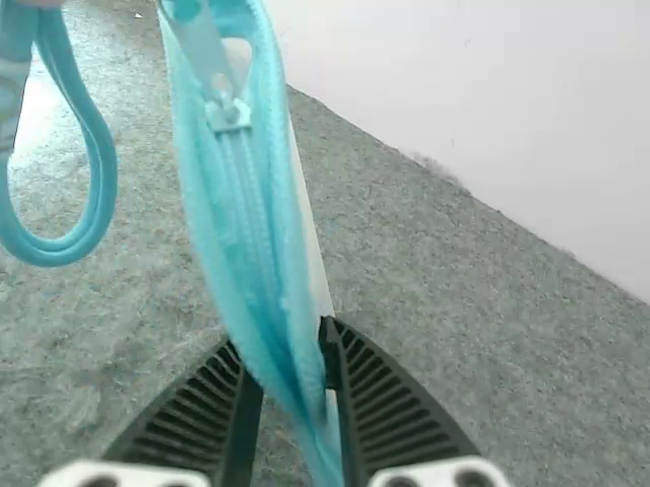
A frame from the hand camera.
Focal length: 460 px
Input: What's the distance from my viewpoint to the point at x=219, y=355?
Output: Along the camera's viewing axis, the point at x=219, y=355 is 10.4 centimeters out.
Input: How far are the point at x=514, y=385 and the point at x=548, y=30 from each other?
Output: A string stretched from the point at x=514, y=385 to the point at x=548, y=30 would measure 27.7 centimeters.
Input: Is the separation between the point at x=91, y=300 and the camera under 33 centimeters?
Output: yes
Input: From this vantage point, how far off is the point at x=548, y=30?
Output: The depth of the point at x=548, y=30 is 36.7 centimeters.
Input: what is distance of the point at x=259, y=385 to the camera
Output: From the lens, the point at x=259, y=385 is about 10.6 centimeters away.
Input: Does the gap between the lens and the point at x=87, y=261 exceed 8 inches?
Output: yes
